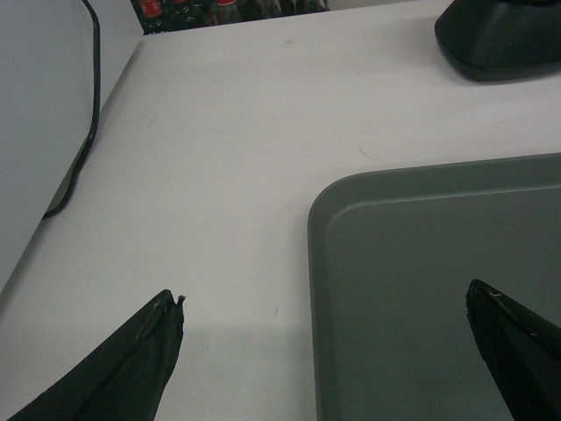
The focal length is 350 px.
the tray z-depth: 19.3 centimetres
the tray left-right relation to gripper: Right
